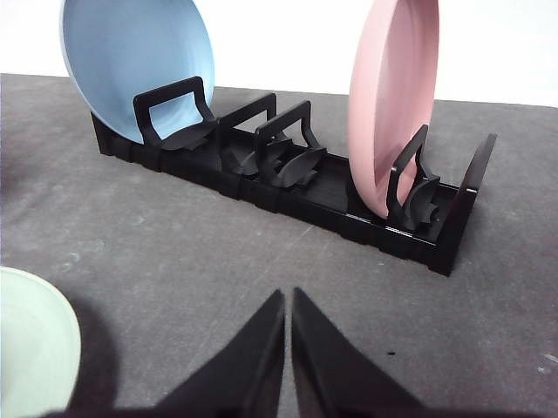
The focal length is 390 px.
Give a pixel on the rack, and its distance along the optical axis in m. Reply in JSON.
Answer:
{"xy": [288, 174], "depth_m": 0.400}

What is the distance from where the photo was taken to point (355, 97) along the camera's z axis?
0.262 meters

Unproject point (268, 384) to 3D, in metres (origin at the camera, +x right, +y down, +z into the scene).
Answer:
(-0.004, 0.037, 0.084)

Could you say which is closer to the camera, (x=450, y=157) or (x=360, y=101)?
(x=360, y=101)

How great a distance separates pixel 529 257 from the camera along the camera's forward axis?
0.336 meters

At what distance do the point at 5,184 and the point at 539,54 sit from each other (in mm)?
760

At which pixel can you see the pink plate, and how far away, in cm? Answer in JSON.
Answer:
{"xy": [392, 104], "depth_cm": 37.5}

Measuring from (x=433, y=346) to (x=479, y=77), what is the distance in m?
0.557

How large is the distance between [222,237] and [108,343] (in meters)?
0.125

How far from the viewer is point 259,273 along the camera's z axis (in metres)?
0.307

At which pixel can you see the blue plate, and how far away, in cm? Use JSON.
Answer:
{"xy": [140, 61], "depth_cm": 45.5}

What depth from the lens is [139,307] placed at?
0.899ft

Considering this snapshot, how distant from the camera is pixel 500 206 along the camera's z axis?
1.327 feet

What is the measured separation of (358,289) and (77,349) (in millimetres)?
187

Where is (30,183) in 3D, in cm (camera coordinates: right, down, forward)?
(-26.2, -2.5, 40.6)

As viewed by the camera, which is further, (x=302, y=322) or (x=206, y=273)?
(x=206, y=273)

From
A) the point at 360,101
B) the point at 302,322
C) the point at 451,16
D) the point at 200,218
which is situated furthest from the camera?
the point at 451,16

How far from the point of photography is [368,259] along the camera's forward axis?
0.325 m

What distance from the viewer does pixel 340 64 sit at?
67.3 centimetres

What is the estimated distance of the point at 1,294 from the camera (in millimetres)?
258
